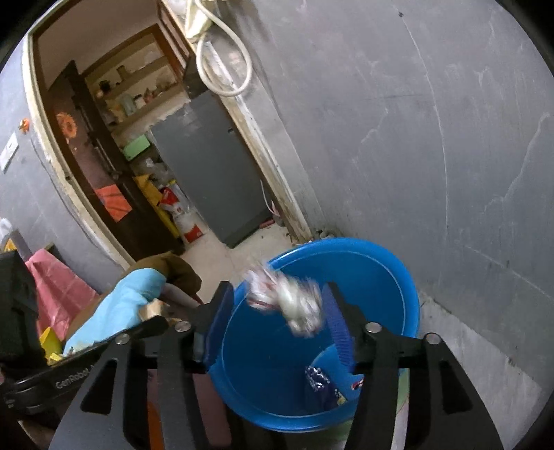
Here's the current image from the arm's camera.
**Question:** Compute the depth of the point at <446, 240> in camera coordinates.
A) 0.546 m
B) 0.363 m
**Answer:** B) 0.363 m

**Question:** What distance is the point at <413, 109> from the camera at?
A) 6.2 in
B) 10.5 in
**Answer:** B) 10.5 in

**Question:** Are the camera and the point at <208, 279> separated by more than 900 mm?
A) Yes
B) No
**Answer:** A) Yes

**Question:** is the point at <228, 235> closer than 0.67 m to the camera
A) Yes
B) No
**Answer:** B) No

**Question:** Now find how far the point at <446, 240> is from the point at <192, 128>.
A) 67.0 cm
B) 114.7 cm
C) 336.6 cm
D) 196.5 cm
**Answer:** B) 114.7 cm

